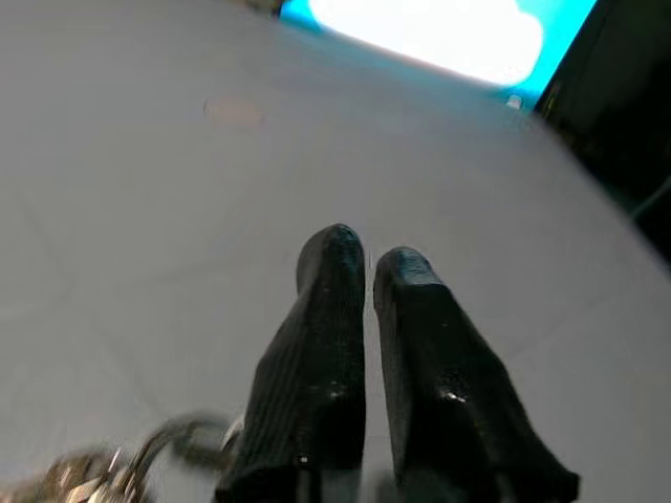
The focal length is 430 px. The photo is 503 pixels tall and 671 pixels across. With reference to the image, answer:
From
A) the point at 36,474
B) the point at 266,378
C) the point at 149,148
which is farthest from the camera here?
the point at 149,148

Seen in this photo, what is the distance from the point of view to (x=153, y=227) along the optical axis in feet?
0.730

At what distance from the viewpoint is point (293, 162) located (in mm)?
325

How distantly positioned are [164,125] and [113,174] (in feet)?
0.259

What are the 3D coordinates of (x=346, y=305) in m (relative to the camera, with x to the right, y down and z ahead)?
(0.001, 0.010, 0.071)

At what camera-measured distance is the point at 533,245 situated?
0.344 metres

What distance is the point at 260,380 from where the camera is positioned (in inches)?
2.52

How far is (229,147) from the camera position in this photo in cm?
31.4

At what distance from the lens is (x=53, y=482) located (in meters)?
0.124

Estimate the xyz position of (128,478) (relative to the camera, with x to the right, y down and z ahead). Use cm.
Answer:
(-6.4, 7.1, 12.9)

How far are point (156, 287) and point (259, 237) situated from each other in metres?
0.067

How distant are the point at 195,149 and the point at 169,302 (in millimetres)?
146

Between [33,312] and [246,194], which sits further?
[246,194]

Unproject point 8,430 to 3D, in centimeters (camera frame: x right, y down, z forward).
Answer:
(-10.2, 5.7, 13.2)

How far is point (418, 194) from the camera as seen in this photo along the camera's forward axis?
35.1 centimetres

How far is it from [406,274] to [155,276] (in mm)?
153

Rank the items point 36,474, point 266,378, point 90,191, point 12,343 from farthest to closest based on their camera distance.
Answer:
point 90,191 > point 12,343 > point 36,474 > point 266,378

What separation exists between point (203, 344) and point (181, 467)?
5.1 cm

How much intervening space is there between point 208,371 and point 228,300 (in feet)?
0.132

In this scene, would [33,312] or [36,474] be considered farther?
[33,312]

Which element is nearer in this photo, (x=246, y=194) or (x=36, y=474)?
(x=36, y=474)

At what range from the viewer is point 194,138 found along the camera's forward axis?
308 millimetres

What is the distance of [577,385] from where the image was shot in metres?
0.229
